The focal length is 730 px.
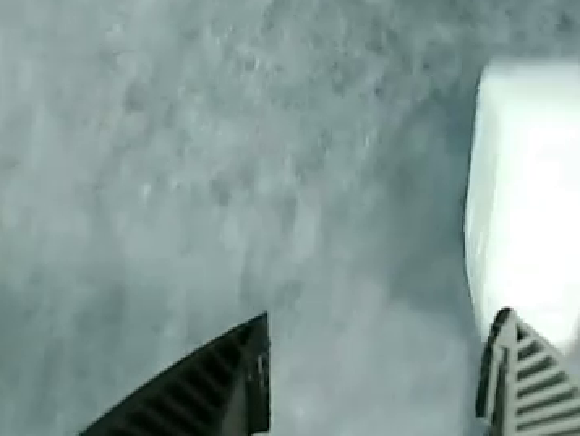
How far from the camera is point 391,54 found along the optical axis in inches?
5.92

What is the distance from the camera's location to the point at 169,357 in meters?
0.180

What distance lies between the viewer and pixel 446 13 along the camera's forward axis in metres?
0.147

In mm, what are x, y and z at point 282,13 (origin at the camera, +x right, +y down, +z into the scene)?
(-1, -41, 149)

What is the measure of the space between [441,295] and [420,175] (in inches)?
1.17

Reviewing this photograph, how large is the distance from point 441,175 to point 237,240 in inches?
1.90

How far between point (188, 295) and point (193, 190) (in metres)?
0.026

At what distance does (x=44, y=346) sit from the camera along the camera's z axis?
0.182 metres

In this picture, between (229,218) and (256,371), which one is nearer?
(256,371)

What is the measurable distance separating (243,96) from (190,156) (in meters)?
0.018

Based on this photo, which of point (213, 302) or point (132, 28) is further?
point (213, 302)

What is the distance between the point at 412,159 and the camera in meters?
0.158

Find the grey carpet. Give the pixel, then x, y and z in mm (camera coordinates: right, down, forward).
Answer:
[112,36], at (-37, -38, 154)

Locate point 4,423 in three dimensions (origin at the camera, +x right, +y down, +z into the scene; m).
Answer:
(-0.074, 0.054, 0.192)

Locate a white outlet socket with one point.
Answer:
[541, 192]

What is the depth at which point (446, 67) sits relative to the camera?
0.150 metres

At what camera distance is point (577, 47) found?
0.147 metres

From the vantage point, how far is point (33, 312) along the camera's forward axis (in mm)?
179
